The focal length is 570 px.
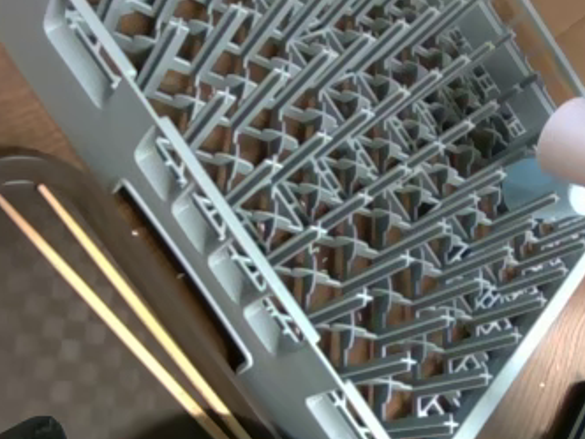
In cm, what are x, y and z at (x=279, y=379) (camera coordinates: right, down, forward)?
(-0.8, 10.4, 36.9)

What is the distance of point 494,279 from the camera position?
22.01 inches

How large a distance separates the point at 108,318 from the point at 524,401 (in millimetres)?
406

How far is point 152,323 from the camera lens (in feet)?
1.262

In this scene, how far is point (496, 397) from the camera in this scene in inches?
19.10

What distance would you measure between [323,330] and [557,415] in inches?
11.71

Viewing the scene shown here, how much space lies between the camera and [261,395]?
0.391 meters

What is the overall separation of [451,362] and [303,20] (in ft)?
1.071

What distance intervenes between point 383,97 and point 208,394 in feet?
1.097

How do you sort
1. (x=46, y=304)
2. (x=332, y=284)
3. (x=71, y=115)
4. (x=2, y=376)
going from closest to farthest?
(x=2, y=376), (x=46, y=304), (x=71, y=115), (x=332, y=284)

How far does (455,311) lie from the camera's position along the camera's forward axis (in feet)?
1.645

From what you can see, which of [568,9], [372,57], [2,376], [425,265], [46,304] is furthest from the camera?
[568,9]

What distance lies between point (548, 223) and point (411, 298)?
0.766ft

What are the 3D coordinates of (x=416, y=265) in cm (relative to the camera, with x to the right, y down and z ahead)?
(11.2, 4.1, 50.6)

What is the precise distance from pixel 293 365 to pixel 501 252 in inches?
8.84

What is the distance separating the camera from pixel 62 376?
350 millimetres

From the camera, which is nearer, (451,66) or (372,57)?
(372,57)

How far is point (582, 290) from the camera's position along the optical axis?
0.663m

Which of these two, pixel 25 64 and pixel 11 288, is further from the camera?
pixel 25 64

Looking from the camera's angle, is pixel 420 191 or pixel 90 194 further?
pixel 420 191

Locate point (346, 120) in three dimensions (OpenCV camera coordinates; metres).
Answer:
(0.049, -0.087, 0.508)

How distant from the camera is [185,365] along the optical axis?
0.384 metres

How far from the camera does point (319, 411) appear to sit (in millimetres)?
362
